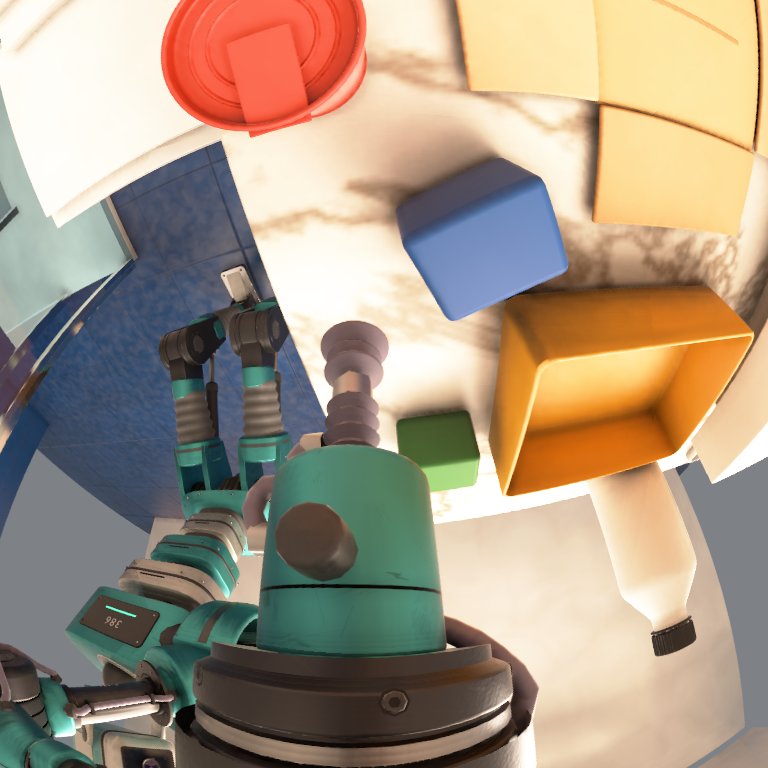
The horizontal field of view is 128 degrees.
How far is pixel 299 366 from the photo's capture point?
4.467 feet

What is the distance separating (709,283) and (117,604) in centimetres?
71.6

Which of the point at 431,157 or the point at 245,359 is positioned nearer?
the point at 431,157

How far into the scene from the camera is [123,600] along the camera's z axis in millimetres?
320

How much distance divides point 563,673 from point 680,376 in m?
2.39

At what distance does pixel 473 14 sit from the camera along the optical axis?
6.4 cm

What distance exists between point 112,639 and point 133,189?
3.824ft

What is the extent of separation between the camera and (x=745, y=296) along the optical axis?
15.2 cm

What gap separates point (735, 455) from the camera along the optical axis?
171mm

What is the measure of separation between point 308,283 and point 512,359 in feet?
0.34

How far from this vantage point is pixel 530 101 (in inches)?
3.69

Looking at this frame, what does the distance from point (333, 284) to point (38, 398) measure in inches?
99.78

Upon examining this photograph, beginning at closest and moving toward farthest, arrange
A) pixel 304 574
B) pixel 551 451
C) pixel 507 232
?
pixel 304 574 < pixel 507 232 < pixel 551 451

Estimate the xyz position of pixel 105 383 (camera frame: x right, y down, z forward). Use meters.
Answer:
(-1.428, -0.003, 1.365)

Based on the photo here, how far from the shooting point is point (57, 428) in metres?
1.64

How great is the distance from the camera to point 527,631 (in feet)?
5.54

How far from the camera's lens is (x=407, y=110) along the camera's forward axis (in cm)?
10.0

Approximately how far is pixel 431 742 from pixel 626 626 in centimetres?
271.4

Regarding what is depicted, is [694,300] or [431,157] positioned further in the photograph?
[694,300]

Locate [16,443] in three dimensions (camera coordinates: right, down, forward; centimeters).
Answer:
(-237.5, 38.5, 128.6)

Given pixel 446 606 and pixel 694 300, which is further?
pixel 446 606

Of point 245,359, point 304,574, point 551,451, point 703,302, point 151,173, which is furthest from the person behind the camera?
point 151,173

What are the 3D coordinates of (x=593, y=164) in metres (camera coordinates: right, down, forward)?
(0.092, -0.096, 0.110)
